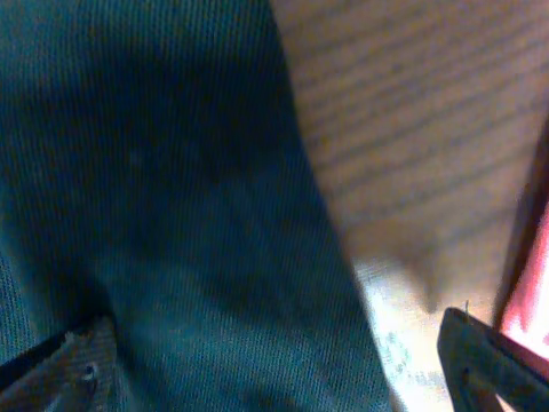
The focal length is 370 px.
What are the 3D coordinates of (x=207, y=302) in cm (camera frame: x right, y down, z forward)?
(-1.8, 2.5, 9.7)

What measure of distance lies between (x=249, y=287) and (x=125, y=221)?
0.117 ft

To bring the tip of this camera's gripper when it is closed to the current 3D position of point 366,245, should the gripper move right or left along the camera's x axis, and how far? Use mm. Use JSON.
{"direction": "right", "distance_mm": 24}

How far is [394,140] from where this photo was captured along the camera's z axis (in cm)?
8.9

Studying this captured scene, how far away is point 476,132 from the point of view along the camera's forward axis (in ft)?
0.294

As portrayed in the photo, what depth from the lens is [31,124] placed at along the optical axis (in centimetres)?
8.4

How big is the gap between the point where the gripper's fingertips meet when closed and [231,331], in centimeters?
1.2

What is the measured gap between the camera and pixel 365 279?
0.100m

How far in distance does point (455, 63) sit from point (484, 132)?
0.71 inches

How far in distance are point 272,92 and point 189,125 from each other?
0.81 inches

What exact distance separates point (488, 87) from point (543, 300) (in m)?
0.057

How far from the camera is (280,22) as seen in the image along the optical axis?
8.1 cm

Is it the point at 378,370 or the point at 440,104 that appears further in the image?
the point at 378,370

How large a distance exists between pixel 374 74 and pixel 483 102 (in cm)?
2.7

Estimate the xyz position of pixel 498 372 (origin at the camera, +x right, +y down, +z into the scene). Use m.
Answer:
(0.044, 0.032, 0.072)

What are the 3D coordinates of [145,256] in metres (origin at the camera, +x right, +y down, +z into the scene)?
(-0.032, 0.013, 0.093)

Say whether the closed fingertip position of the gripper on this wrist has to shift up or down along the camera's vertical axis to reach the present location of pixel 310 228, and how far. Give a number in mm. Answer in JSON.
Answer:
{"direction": "up", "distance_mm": 29}

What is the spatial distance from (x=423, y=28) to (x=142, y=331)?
101 millimetres

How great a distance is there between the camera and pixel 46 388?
69mm

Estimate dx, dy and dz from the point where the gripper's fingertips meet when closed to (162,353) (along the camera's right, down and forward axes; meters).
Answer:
(-0.030, 0.005, 0.006)

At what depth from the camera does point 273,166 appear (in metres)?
0.090

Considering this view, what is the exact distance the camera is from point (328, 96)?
8.6 centimetres

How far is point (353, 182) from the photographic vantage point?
92mm
